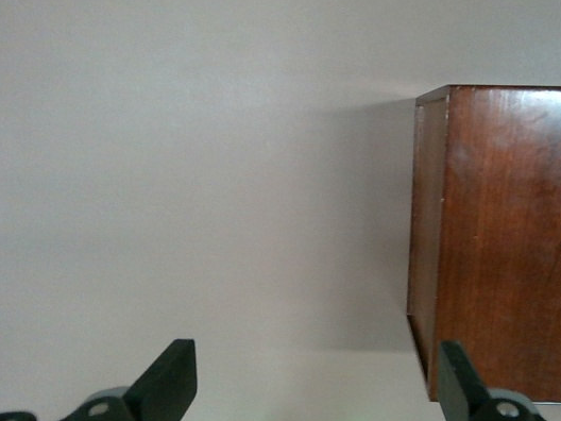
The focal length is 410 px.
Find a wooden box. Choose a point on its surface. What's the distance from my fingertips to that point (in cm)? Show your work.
Where the fingertips would meet: at (316, 362), depth ≈ 16.4 cm
Wooden box: at (545, 245), depth ≈ 42.2 cm
Ahead = object depth - fingertip depth = 42.2 - 16.4 = 25.8 cm
Right of the fingertips ≈ 22.0 cm
Down from the fingertips ≈ -2.3 cm
Distance = √(ahead² + right² + down²) = √(25.8² + 22.0² + (-2.3)²) = 34.0 cm
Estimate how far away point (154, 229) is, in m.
0.651
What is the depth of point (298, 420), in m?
0.710
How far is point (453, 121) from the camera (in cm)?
40.2
